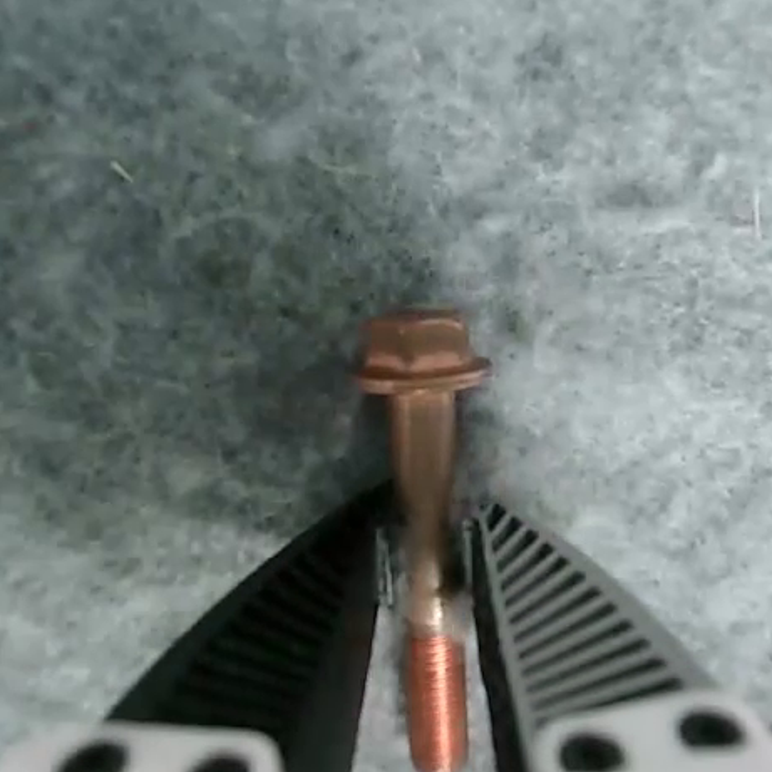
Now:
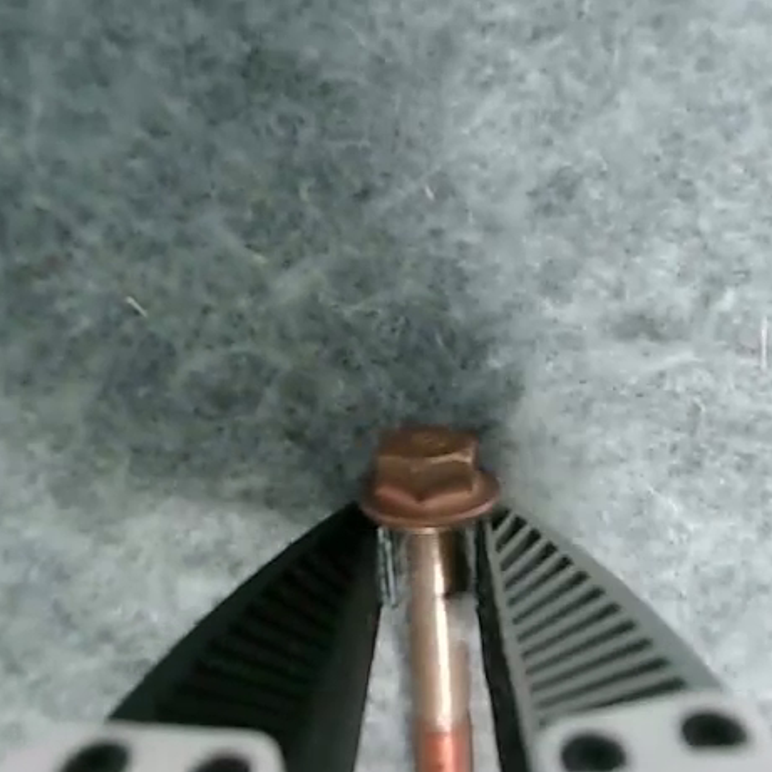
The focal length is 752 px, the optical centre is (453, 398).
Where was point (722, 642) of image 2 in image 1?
[732, 531]
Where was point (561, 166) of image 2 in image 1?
[547, 31]
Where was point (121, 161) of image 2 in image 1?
[103, 21]
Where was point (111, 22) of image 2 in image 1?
out of view
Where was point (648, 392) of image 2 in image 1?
[645, 264]
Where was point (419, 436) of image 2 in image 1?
[415, 301]
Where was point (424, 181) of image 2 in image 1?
[411, 45]
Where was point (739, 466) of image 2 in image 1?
[740, 342]
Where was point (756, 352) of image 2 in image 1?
[749, 223]
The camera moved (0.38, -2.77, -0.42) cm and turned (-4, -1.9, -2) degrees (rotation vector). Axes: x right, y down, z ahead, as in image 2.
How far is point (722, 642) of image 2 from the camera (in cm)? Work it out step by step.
In image 1: (732, 531)
Lens distortion: small
With the camera's turn undone = (732, 531) rotated by (4, 1.9, 2) degrees = (754, 489)
Shift in y = 489 - 642 = -153 px
Pixels from centre = 489 - 398 = 91 px
Depth = (focal length * move down - pixels from centre * move ahead) / shift = (752 * (-2.77) - 91 * (-0.42)) / (-153) = (-2083.04 - (-38.22)) / (-153) = -2044.82 / (-153) = 13.4 cm
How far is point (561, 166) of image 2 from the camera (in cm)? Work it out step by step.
In image 1: (547, 31)
Lens distortion: small
With the camera's turn undone = (547, 31) rotated by (4, 1.9, 2) degrees = (591, -34)
Shift in y = -34 - 166 = -200 px
Pixels from centre = -34 - 398 = -432 px
Depth = (focal length * move down - pixels from centre * move ahead) / shift = (752 * (-2.77) - (-432) * (-0.42)) / (-200) = (-2083.04 - 181.44) / (-200) = -2264.48 / (-200) = 11.3 cm
